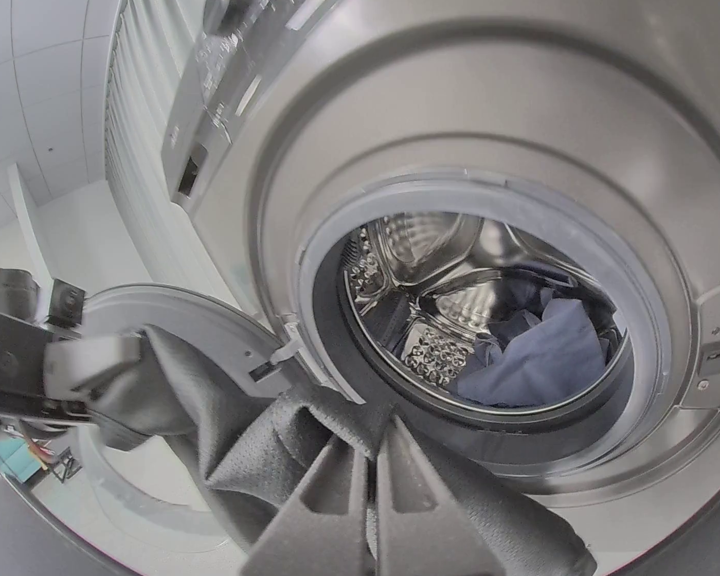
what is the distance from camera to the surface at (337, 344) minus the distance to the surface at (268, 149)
142 millimeters.
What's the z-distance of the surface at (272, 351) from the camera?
319 millimeters.
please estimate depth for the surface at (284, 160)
190 millimeters.
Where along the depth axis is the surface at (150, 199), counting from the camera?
1862 millimeters.
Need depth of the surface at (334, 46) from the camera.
107 millimeters.
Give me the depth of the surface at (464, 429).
312 millimeters.
